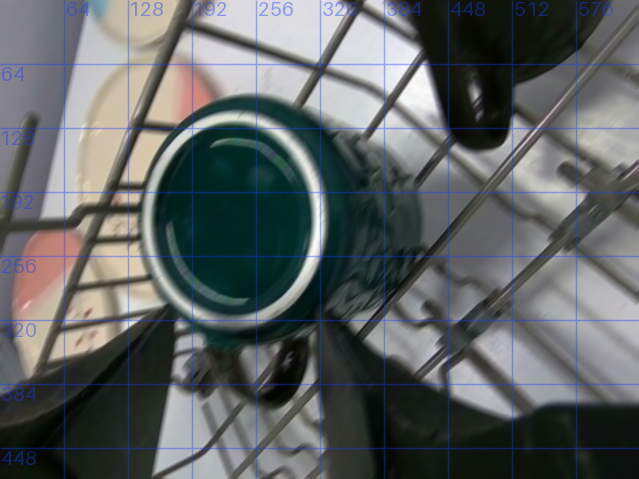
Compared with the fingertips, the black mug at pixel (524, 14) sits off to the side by 93 mm to the right.
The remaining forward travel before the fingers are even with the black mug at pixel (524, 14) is 87 mm.
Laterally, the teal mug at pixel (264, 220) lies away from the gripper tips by 6 mm to the right.
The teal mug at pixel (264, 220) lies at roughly 153 mm from the camera.
